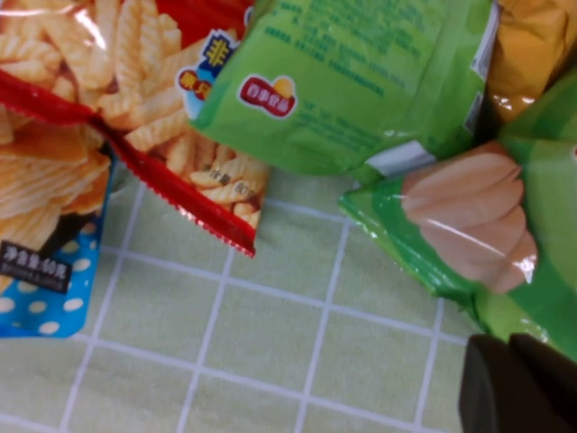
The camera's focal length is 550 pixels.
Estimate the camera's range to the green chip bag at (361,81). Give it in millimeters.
It's about 172 mm away.

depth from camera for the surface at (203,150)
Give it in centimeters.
21.1 cm from the camera.

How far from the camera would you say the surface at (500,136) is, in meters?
The depth is 0.212 m.

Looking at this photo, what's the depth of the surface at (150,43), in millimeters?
About 189 mm.

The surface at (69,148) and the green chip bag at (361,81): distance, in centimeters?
My estimate is 12.8 cm.

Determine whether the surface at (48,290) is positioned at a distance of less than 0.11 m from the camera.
No.

